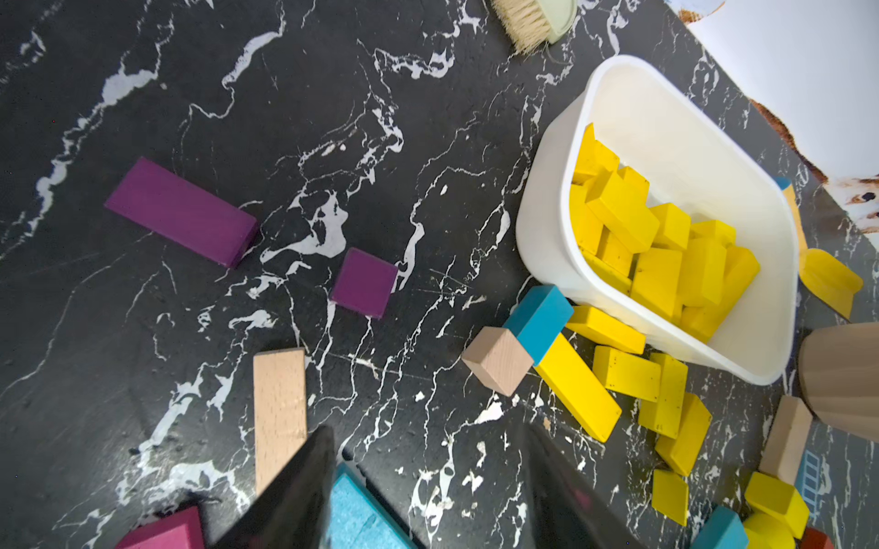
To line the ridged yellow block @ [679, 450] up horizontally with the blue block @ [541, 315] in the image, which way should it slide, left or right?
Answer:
left
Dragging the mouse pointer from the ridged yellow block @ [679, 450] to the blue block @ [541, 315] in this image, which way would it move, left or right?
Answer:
left
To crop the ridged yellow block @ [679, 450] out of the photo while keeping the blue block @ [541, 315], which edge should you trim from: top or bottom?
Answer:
bottom
